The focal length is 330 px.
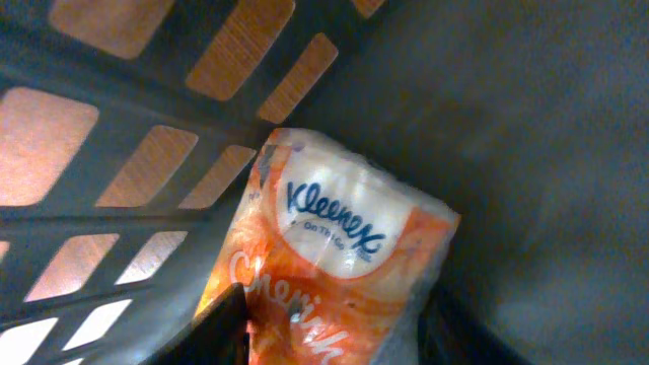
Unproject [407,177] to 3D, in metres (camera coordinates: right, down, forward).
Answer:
(0.025, -0.002, 0.102)

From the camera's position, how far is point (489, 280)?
0.094m

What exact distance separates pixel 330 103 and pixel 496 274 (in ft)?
0.239

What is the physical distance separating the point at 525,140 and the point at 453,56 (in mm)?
32

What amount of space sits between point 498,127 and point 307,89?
0.196 ft

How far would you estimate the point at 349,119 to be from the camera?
10.8 cm

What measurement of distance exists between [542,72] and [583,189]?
3.3 cm

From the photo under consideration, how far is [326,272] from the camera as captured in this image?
0.083 meters

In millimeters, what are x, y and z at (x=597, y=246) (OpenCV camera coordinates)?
(71, 17, 85)

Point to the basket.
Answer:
(123, 152)

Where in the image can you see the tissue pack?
(340, 228)

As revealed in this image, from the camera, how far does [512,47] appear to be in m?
0.091

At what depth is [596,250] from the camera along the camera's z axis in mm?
85

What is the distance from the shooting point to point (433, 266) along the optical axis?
8.2 centimetres

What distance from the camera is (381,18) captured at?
0.104 m

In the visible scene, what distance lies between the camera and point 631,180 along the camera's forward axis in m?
0.082
